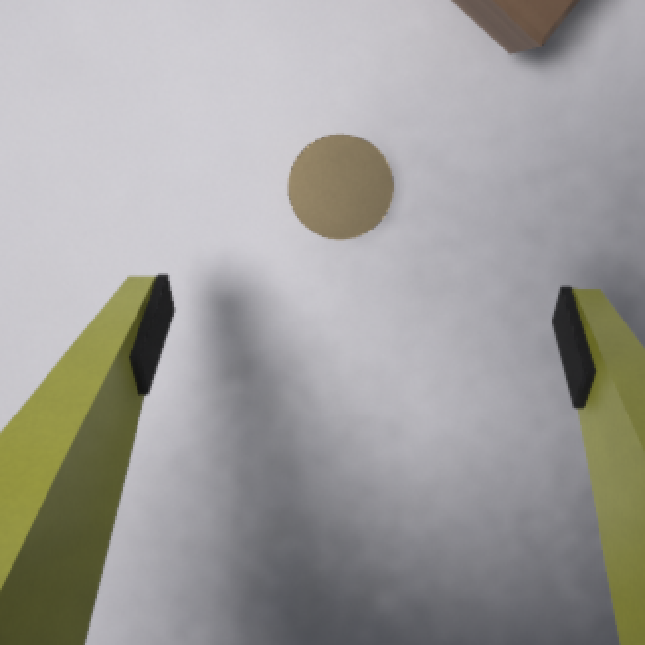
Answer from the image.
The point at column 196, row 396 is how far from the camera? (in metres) It's roughly 0.154m from the lens.
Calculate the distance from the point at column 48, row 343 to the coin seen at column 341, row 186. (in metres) Around 0.064m, point to point.
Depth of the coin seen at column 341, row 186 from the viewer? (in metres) Its depth is about 0.143m.
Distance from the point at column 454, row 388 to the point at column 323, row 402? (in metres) ~0.028m
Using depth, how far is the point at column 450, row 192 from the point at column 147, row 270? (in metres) approx 0.062m
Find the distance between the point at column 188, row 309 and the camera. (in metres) About 0.149m from the camera.
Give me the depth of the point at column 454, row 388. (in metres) I'd say 0.159m.
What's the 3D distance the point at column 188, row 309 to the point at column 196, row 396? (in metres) It comes to 0.018m.
